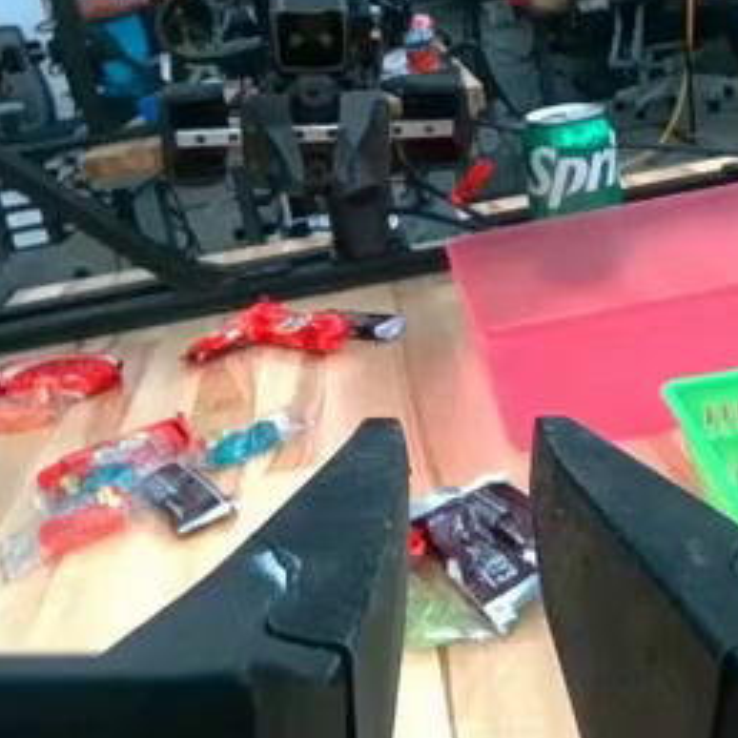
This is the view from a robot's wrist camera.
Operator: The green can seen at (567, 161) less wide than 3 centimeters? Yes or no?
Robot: no
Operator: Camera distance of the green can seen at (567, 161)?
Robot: Its depth is about 24.8 inches.
